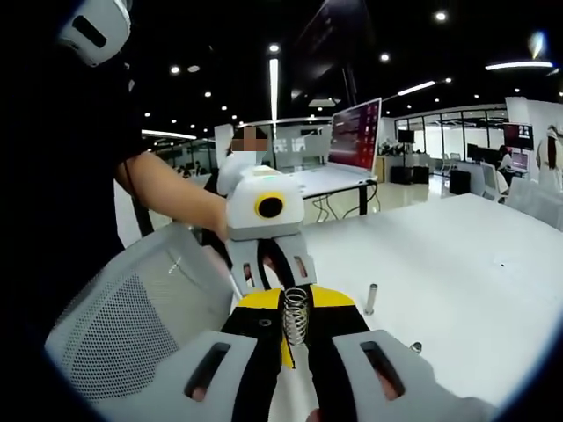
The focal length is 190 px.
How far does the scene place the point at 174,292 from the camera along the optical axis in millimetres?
215

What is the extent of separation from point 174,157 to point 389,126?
278.76 inches

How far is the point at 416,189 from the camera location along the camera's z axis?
395.2cm

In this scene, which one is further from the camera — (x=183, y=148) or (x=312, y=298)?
(x=183, y=148)

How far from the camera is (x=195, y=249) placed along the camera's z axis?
0.307 m

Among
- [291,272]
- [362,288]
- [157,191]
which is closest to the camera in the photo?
[291,272]

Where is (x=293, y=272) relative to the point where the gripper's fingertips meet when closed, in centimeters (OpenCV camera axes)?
(0.0, 0.1, 4.7)

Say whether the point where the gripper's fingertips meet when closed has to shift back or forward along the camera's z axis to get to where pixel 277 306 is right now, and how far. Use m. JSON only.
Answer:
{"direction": "back", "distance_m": 0.039}

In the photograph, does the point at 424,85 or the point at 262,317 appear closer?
the point at 262,317

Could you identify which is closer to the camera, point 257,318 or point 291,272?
point 257,318

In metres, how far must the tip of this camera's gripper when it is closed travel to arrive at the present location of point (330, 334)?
0.065

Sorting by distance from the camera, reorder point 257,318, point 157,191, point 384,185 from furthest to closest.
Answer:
point 384,185 → point 157,191 → point 257,318

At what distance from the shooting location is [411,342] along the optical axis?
16.3 cm

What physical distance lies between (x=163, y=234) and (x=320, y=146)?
527.1 centimetres

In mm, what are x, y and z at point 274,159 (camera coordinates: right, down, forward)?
(-428, -1353, 5198)

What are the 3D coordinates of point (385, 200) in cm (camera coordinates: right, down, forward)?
(196.5, -14.3, 344.7)

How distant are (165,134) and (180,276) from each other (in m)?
6.359

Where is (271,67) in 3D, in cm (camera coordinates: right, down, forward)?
(-33.1, -261.5, 277.1)

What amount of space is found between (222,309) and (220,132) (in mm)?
5778

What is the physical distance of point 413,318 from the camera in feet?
0.665

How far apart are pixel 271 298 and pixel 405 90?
539.4cm

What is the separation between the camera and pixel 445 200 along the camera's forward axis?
676 mm

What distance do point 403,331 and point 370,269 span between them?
173mm

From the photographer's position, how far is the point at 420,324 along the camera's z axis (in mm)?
185

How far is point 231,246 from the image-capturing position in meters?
0.180

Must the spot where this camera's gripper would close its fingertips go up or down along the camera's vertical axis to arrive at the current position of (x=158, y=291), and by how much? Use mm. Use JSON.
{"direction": "down", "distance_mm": 54}

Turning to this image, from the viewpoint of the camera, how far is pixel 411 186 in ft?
14.044
